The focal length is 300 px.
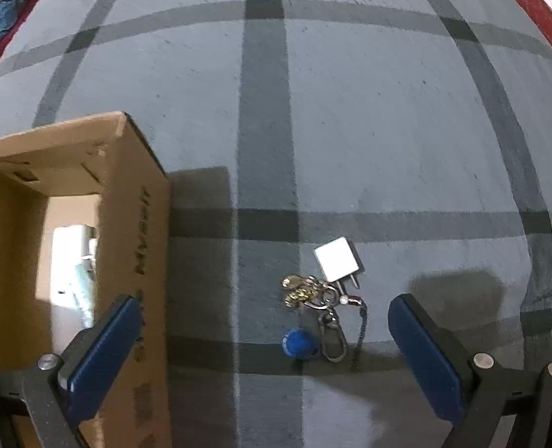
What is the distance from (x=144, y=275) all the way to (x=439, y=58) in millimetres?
418

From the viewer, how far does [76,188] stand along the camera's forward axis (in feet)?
0.865

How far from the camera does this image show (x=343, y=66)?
1.017 feet

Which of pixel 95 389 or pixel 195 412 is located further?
pixel 195 412

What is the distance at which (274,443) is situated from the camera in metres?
0.211

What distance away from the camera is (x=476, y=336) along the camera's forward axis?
22.9 centimetres

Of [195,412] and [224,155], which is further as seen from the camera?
[224,155]

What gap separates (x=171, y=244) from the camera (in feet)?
0.858

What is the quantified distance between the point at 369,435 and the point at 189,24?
0.521 m

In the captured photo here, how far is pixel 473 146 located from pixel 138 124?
0.374 metres

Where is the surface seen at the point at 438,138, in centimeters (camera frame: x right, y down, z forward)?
(17.6, -8.9, 28.2)

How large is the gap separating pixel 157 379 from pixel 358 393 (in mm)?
167

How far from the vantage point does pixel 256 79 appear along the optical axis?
0.306m

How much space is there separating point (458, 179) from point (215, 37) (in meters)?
0.333

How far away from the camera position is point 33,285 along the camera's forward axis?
0.802 ft

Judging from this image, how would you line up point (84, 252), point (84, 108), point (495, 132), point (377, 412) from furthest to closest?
point (84, 108) → point (495, 132) → point (84, 252) → point (377, 412)

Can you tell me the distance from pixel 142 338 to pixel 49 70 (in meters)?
0.439

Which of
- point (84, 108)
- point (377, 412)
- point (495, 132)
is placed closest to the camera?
point (377, 412)

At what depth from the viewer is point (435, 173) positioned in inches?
10.69

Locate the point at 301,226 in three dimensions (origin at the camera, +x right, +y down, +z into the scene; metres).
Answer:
(0.022, 0.003, 0.263)

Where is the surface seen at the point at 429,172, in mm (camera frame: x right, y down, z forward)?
(154, -51, 272)

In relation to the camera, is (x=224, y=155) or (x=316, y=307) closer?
(x=316, y=307)

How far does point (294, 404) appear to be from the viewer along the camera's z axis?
222 millimetres
